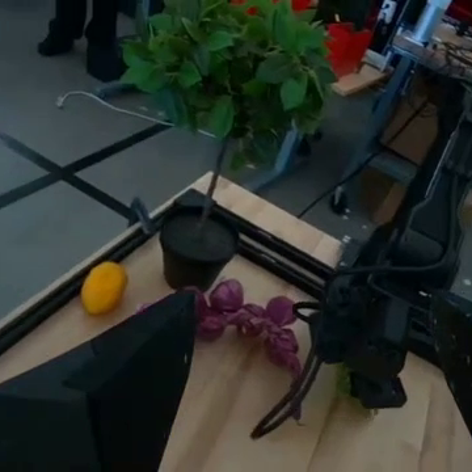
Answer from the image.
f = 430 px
Tell me how far into the scene the fruit @ 105,282 sits, measured from the camera. Use centimetres. A rough figure will do. -> 58 cm
How wide must the gripper open to fit around the fruit @ 105,282 (centimetres)? A rough figure will do. -> 5 cm
The fruit @ 105,282: how long (centimetres)? A rough figure will do. -> 8 cm
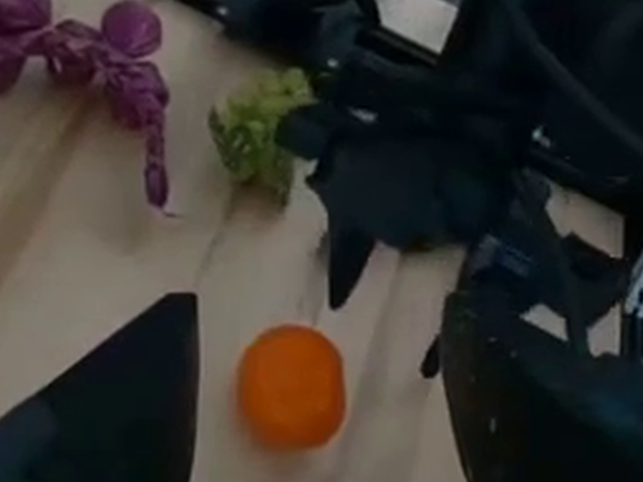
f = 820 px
Tell me how far into the scene the fruit @ 288,372 sits, measured from the camera. Use centimetres. A rough figure will do. -> 49 cm
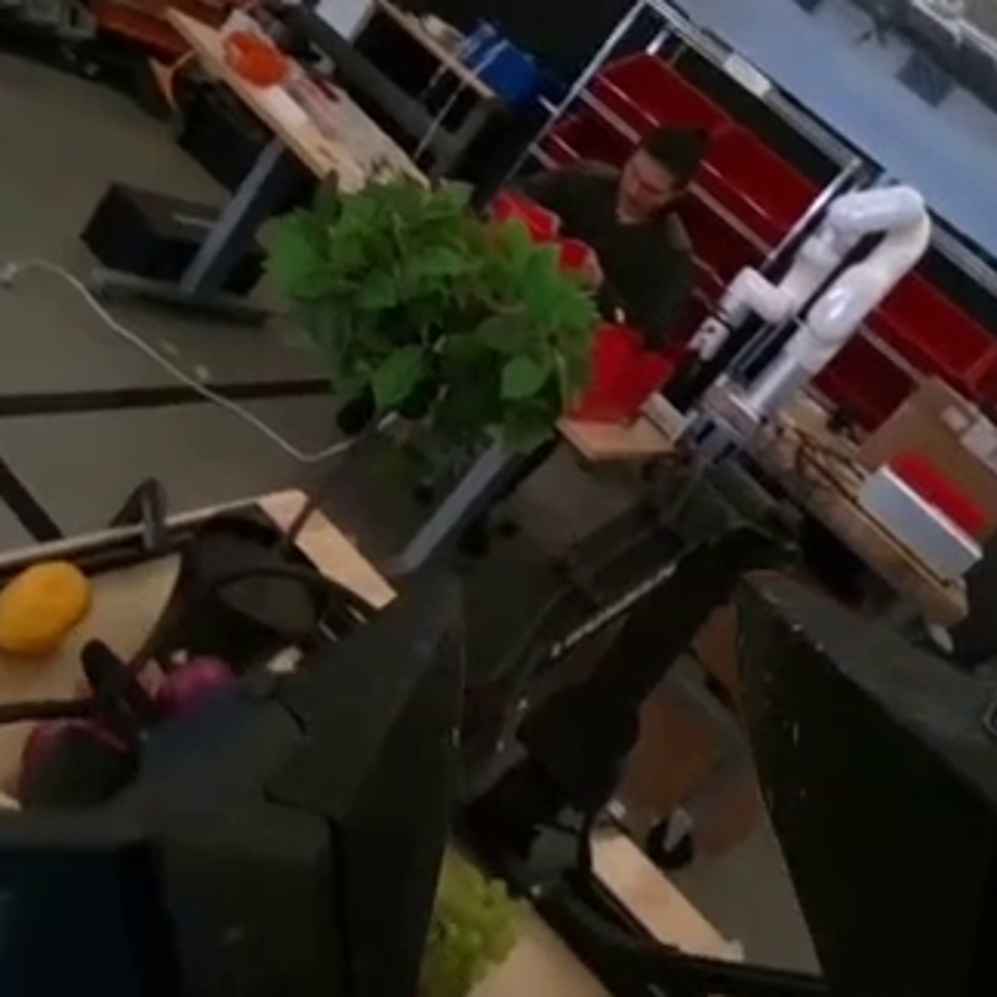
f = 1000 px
Tell me how far into the scene the fruit @ 41,601 sits, measured from the camera. Use centimetres. A rough figure will do. -> 68 cm
